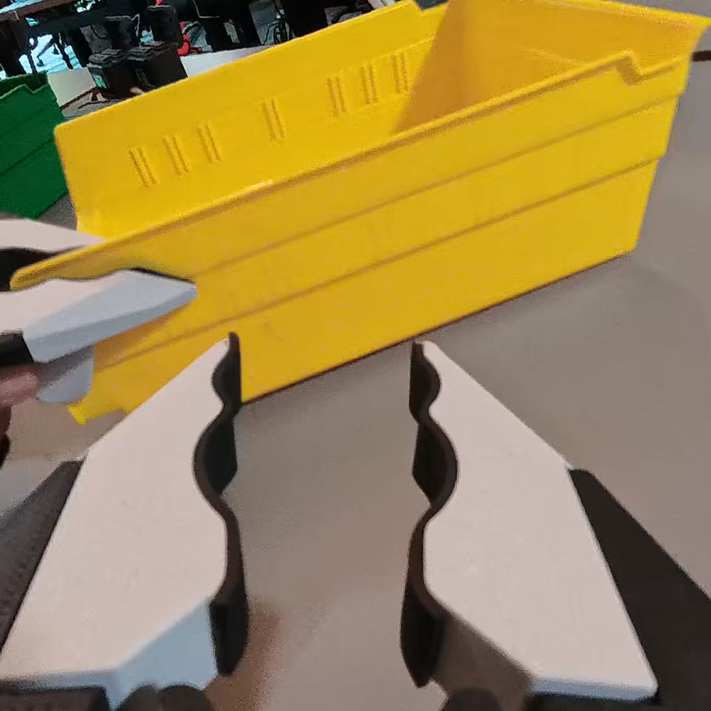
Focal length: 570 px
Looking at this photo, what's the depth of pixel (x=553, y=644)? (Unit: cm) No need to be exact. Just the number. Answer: 6
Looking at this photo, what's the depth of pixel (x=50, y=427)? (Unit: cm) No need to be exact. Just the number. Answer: 31
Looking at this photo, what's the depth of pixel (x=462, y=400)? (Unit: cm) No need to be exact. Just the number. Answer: 11
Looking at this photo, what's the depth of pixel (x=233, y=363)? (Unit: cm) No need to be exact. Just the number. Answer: 12
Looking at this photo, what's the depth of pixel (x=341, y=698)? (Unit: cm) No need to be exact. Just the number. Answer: 18
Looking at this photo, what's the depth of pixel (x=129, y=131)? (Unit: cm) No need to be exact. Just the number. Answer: 37
